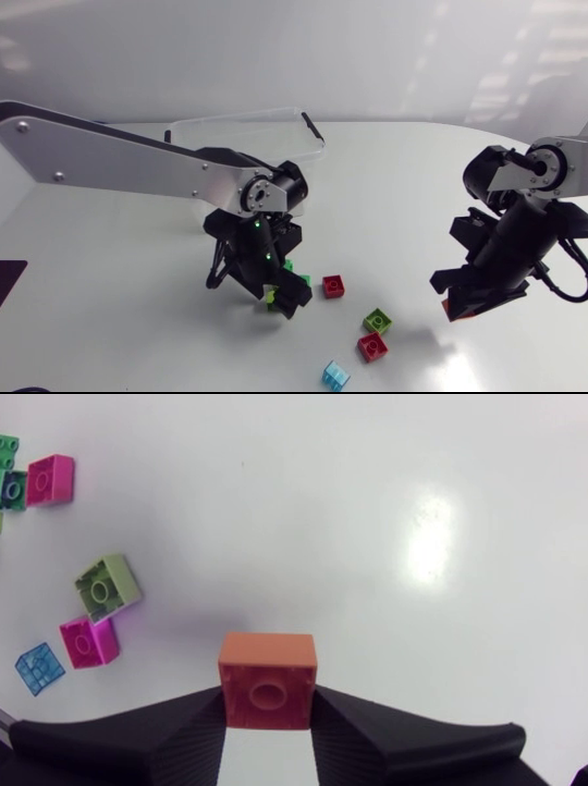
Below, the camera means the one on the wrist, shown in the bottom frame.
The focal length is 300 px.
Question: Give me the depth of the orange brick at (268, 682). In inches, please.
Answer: In this image, the depth of the orange brick at (268, 682) is roughly 3.7 inches.

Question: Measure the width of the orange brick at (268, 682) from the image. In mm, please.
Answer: The orange brick at (268, 682) is approximately 31 millimeters in width.

